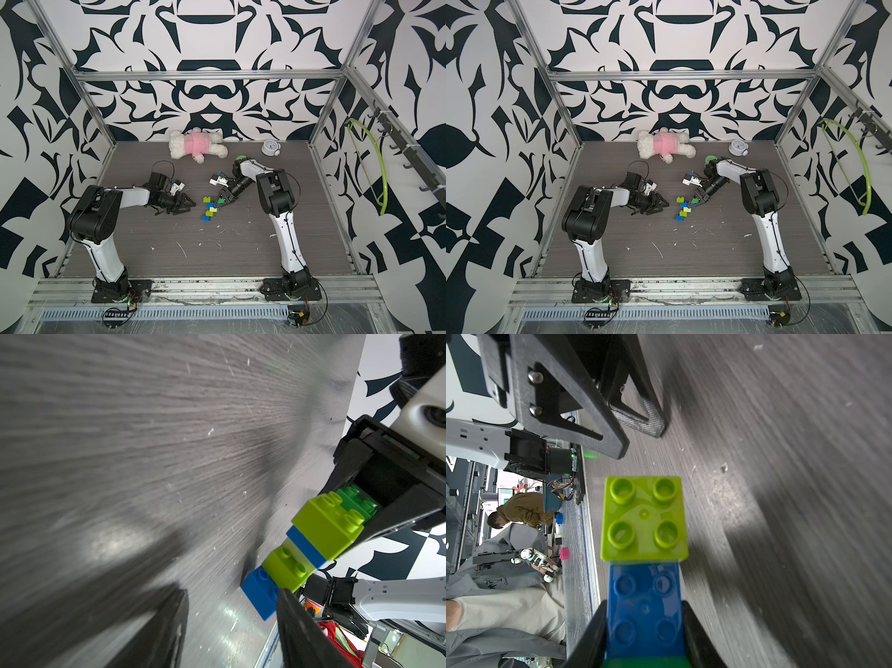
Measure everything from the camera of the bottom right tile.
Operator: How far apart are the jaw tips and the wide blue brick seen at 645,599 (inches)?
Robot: Around 1.0 inches, I'd say.
